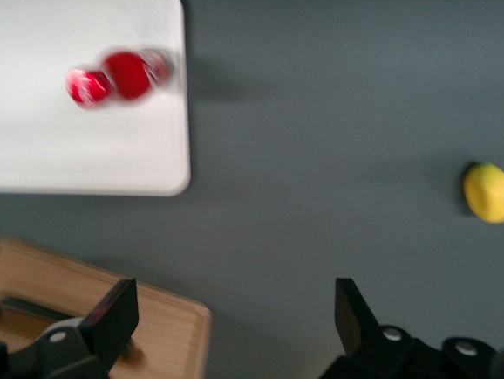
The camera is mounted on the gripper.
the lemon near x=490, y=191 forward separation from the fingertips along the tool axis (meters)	0.28
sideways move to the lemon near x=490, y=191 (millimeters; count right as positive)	318
